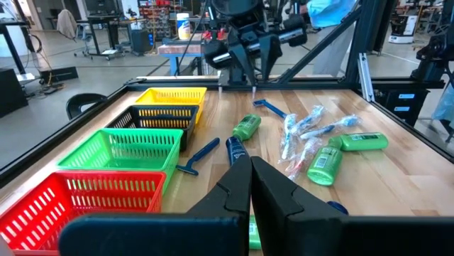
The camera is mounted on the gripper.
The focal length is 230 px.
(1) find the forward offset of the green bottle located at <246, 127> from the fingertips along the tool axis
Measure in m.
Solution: 0.344 m along the approach axis.
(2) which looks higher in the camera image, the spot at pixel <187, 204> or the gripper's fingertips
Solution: In the camera image, the gripper's fingertips appear higher than the spot at pixel <187, 204>.
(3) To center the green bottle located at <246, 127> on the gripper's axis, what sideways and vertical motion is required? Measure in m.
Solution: Move the gripper 0.025 m right and 0.099 m down.
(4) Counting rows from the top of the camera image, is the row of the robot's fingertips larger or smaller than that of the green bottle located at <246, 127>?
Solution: The row number is larger for the robot's fingertips.
